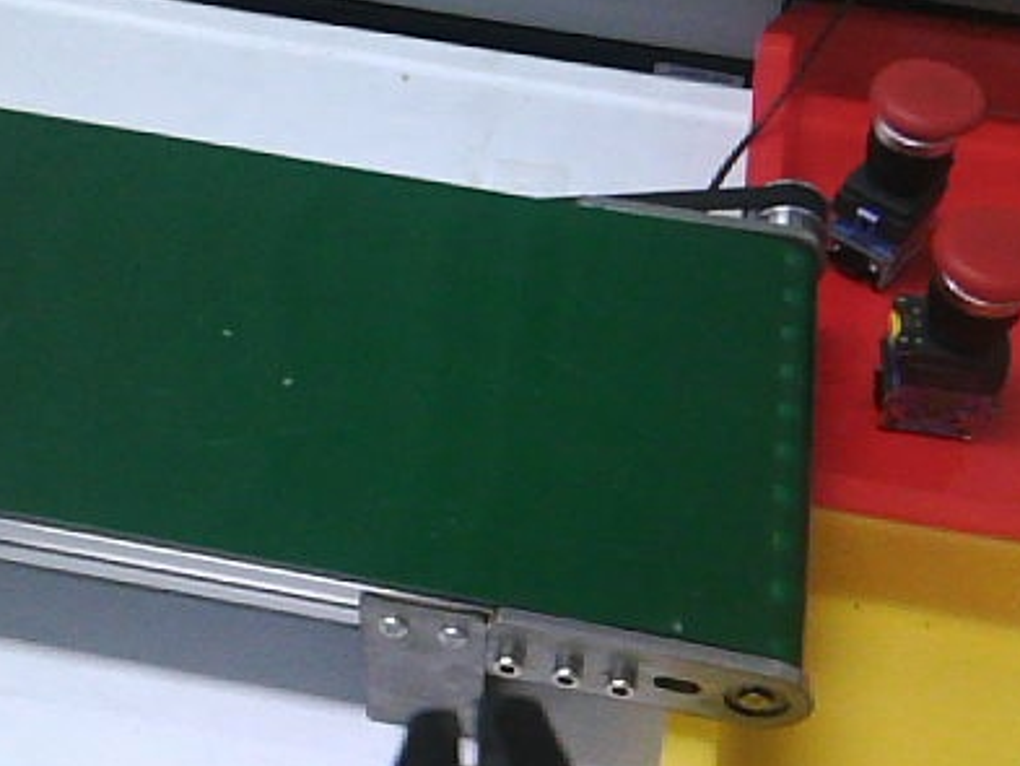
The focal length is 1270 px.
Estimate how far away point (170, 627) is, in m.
0.392
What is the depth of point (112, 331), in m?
0.366
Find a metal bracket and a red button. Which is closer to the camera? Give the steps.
Metal bracket: at (434, 655), depth ≈ 33.4 cm
Red button: at (930, 99), depth ≈ 42.9 cm
Compare the depths: 33.4 < 42.9
Closer to the camera: metal bracket
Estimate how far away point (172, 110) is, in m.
0.530
